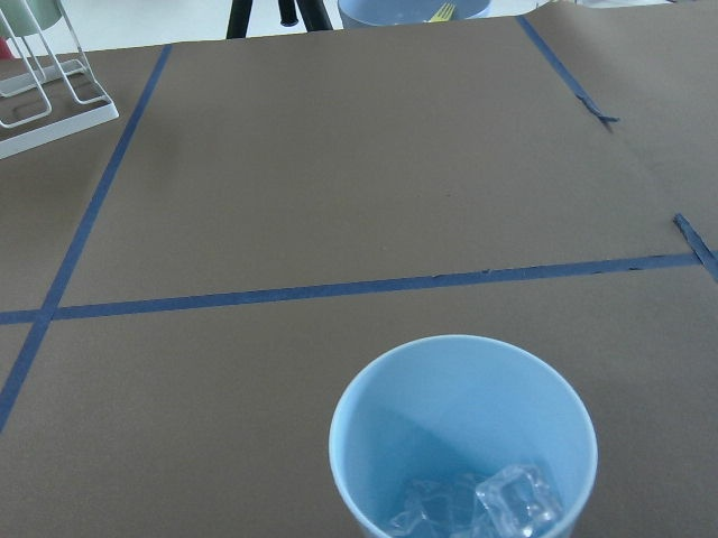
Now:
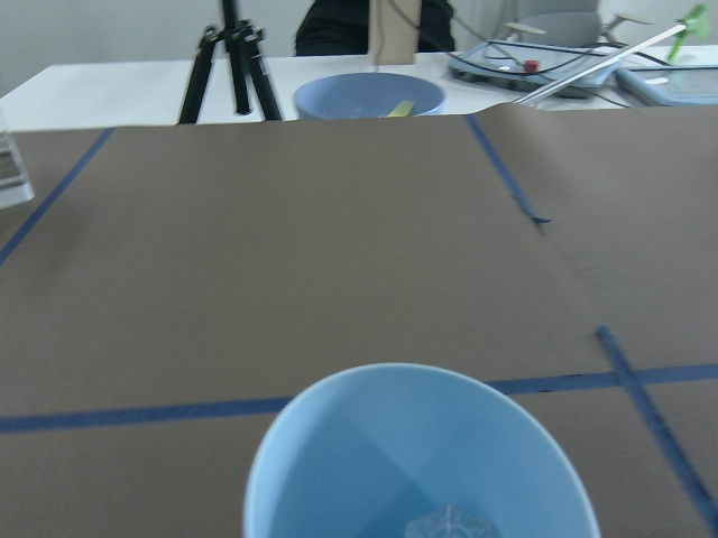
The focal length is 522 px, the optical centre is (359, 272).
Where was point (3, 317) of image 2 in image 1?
[132, 226]
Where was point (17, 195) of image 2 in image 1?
[106, 114]
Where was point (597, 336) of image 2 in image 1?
[673, 223]
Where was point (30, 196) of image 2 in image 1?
[117, 114]
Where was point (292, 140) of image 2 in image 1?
[351, 49]
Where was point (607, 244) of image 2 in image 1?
[674, 140]
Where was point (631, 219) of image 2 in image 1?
[694, 115]
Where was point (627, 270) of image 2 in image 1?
[695, 163]
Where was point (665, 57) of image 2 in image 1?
out of view
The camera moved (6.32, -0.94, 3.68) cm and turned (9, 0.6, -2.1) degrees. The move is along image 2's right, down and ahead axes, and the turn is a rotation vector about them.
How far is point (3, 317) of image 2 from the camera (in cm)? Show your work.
In image 1: (132, 226)
Lens distortion: small
Corrected for the turn = (132, 226) rotated by (-9, -0.6, 2.1) degrees = (126, 300)
Parallax in x = 126 - 3 = 123 px
Pixels from centre = 126 - 359 = -233 px
Depth = (focal length × move right - pixels from centre × move ahead) / parallax = (522 × 6.32 - (-233) × 3.68) / 123 = (3299.04 - (-857.44)) / 123 = 4156.48 / 123 = 33.8 cm
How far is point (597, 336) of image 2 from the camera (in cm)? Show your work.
In image 1: (673, 223)
Lens distortion: small
Corrected for the turn = (673, 223) rotated by (-9, -0.6, 2.1) degrees = (665, 317)
Parallax in x = 665 - 597 = 68 px
Pixels from centre = 665 - 359 = 306 px
Depth = (focal length × move right - pixels from centre × move ahead) / parallax = (522 × 6.32 - 306 × 3.68) / 68 = (3299.04 - 1126.08) / 68 = 2172.96 / 68 = 32.0 cm
